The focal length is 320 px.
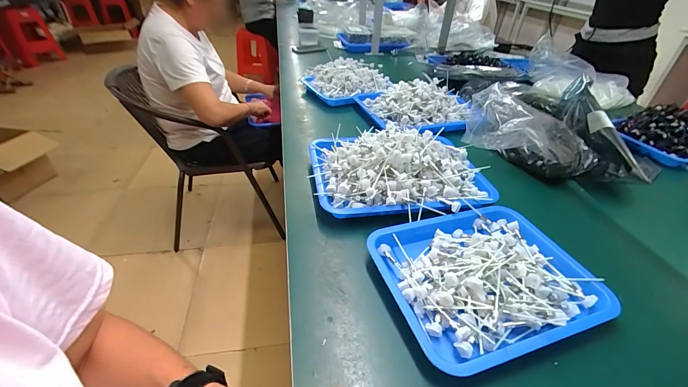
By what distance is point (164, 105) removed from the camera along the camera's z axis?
3.767 feet

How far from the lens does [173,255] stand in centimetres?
148.4

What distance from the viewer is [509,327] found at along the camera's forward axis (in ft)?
1.270

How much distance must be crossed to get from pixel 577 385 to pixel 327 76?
3.247 feet

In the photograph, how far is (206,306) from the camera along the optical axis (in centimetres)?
130.8

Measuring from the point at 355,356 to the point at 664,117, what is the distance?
1053 millimetres

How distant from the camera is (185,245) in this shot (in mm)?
1521

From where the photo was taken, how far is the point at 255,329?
3.944 feet

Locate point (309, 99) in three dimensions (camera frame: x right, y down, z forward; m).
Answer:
(-0.112, -0.304, 1.028)

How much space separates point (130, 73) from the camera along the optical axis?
1253 millimetres

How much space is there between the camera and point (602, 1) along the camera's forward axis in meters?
1.183

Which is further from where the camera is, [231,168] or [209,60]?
[231,168]

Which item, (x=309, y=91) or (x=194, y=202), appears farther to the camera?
(x=194, y=202)

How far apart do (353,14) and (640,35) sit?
152.3 cm

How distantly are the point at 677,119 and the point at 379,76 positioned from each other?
0.822 meters

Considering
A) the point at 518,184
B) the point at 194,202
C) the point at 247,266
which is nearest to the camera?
the point at 518,184

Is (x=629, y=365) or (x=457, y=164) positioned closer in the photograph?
(x=629, y=365)

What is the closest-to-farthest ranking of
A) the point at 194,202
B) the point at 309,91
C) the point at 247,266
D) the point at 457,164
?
the point at 457,164 < the point at 309,91 < the point at 247,266 < the point at 194,202

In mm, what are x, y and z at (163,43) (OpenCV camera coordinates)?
(-568, -471, 995)

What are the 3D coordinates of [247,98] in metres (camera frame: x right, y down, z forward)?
(-0.467, -0.459, 1.528)

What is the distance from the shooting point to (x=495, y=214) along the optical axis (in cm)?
55.4

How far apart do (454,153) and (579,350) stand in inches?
15.76

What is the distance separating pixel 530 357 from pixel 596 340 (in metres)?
0.098
